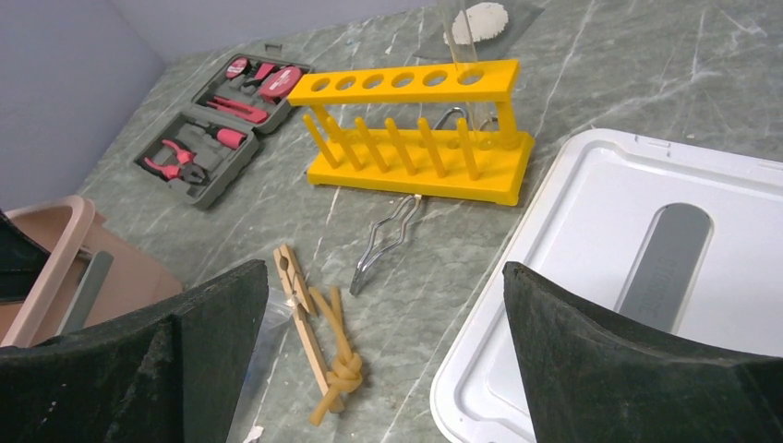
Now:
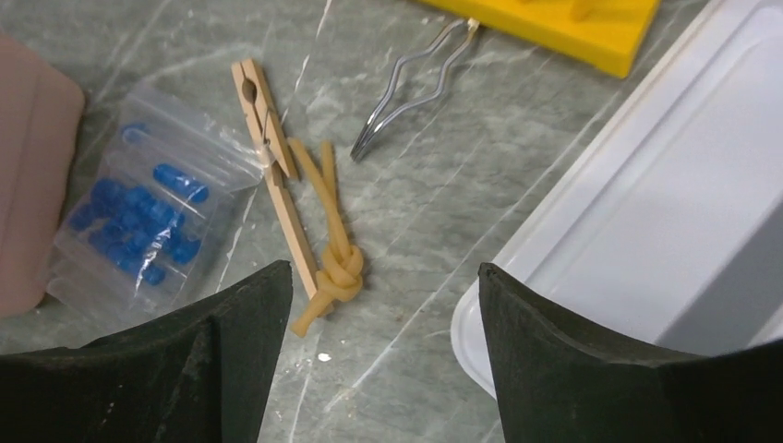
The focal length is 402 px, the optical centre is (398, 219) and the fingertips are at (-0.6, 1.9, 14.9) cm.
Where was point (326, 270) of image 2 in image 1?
[334, 370]
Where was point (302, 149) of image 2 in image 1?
[318, 294]
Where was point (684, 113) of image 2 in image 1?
[559, 218]
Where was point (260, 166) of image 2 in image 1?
[290, 308]
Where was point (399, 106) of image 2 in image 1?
[377, 253]
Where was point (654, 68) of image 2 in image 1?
[535, 196]
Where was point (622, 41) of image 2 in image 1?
[504, 184]
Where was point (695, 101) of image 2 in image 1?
[566, 209]
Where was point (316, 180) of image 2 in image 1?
[327, 312]
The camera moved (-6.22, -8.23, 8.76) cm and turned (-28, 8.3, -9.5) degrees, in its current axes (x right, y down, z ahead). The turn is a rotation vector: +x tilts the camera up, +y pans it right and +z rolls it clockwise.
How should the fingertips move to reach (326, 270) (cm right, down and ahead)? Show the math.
Match in image 1: (334, 370)
Lens distortion: small
Corrected for the turn = (334, 370) rotated by (28, -8.3, 9.5) degrees = (269, 152)
Parallax in y = 152 - 270 = -118 px
Pixels from centre = 152 - 219 = -67 px
Depth = (focal length * move down - pixels from centre * move ahead) / parallax = (402 * (-8.23) - (-67) * 8.76) / (-118) = (-3308.46 - (-586.92)) / (-118) = -2721.54 / (-118) = 23.1 cm
Right of the camera = (x - centre x) * depth / focal length = (326 - 398) * 23.1 / 402 = -4.1 cm
Down from the camera = (y - centre y) * depth / focal length = (270 - 219) * 23.1 / 402 = 2.9 cm
From the fingertips = (right, down, depth) - fingertips = (-4.1, 2.9, 23.1) - (-0.6, 1.9, 14.9) = (-3.5, 1.0, 8.2) cm
Between the fingers? no
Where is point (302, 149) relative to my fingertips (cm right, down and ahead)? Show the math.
Match in image 1: (318, 294)
Lens distortion: small
Corrected for the turn = (318, 294) rotated by (28, -8.3, 9.5) degrees = (255, 71)
Parallax in y = 71 - 149 = -78 px
Pixels from centre = 71 - 219 = -148 px
Depth = (focal length * move down - pixels from centre * move ahead) / parallax = (402 * (-8.23) - (-148) * 8.76) / (-78) = (-3308.46 - (-1296.48)) / (-78) = -2011.98 / (-78) = 25.8 cm
Right of the camera = (x - centre x) * depth / focal length = (302 - 398) * 25.8 / 402 = -6.2 cm
Down from the camera = (y - centre y) * depth / focal length = (149 - 219) * 25.8 / 402 = -4.5 cm
From the fingertips = (right, down, depth) - fingertips = (-6.2, -4.5, 25.8) - (-0.6, 1.9, 14.9) = (-5.6, -6.4, 10.9) cm
Between the fingers? no
